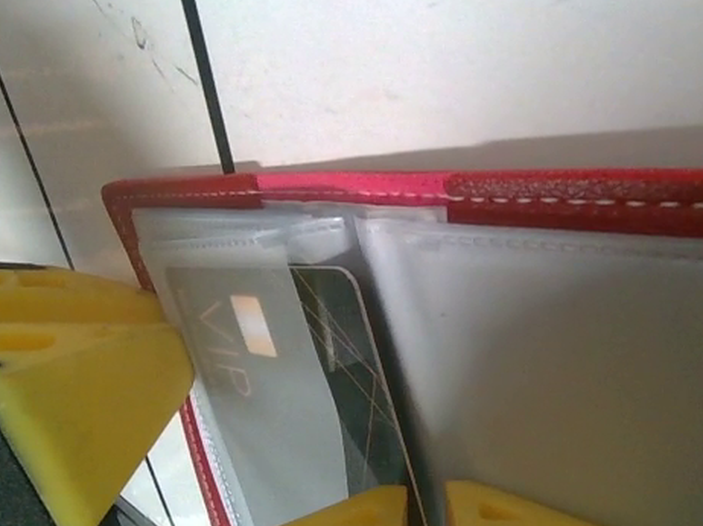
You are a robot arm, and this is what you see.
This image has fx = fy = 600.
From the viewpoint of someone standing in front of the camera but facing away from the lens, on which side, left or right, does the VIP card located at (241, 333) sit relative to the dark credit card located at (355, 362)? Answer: left
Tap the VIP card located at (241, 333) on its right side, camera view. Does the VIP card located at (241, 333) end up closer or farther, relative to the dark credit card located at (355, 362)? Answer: farther
